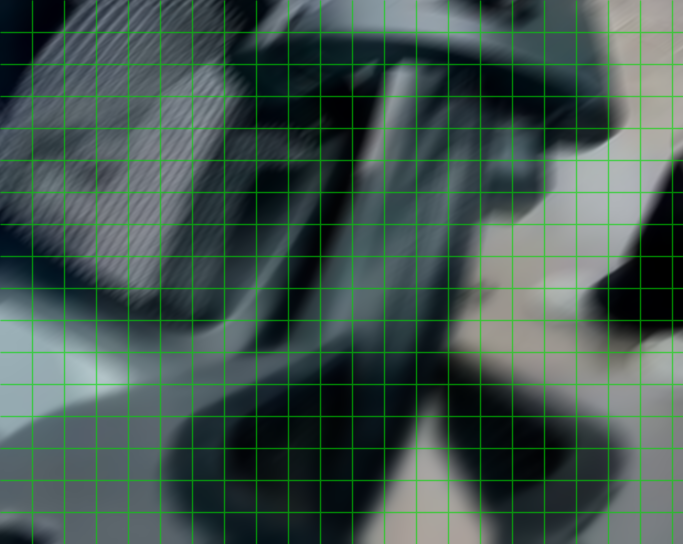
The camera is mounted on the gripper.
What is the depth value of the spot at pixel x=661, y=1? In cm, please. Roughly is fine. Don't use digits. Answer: fifty-eight centimetres
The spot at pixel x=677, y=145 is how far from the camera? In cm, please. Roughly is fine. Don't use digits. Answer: fifty-seven centimetres
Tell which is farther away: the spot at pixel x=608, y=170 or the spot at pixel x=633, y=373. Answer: the spot at pixel x=608, y=170
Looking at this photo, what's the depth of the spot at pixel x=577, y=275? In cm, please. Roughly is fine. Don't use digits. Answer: seventy-one centimetres
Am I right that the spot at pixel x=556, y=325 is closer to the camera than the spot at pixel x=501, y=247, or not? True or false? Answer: true
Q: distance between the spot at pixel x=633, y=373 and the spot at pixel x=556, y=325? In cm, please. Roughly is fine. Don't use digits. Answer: twenty-three centimetres
